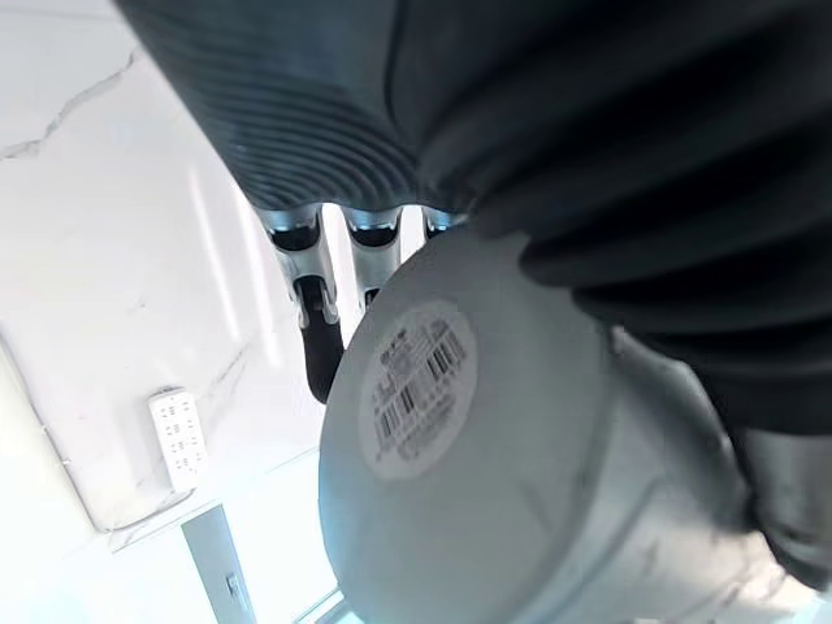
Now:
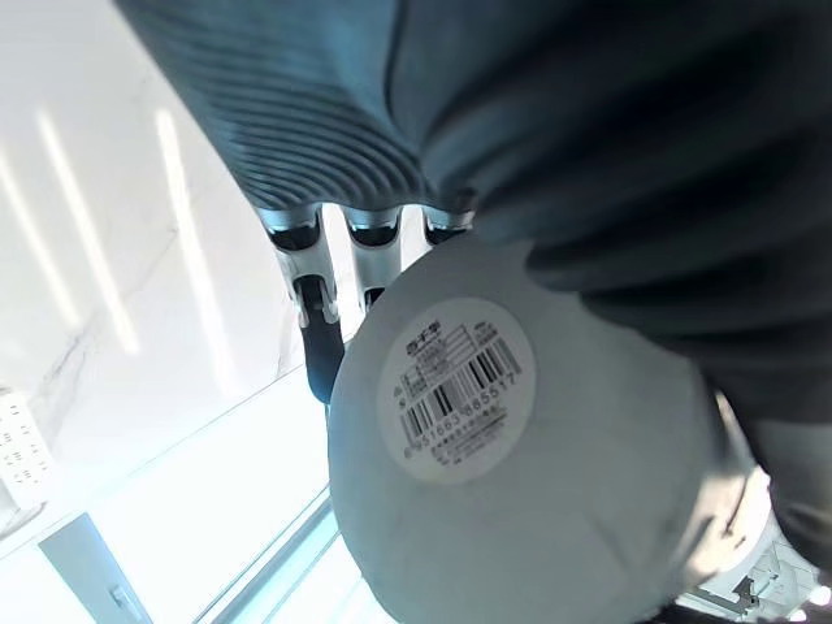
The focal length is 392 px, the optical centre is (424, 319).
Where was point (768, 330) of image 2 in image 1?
on the gripper
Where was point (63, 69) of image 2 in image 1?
hidden
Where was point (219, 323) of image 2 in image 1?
hidden
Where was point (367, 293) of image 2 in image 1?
on the gripper
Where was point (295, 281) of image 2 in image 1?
on the gripper
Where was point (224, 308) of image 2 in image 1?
hidden
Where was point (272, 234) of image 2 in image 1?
on the gripper
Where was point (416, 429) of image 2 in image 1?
moved
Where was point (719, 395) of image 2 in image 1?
on the gripper
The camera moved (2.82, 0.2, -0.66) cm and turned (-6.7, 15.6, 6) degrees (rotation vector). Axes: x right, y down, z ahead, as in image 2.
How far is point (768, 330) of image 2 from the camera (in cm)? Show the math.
Same point in image 1: it moves with the camera, so can't triangulate
Estimated depth ≈ 5.6 cm
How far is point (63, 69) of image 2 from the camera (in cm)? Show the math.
Same point in image 1: hidden, so can't triangulate
Estimated depth ≈ 42.7 cm
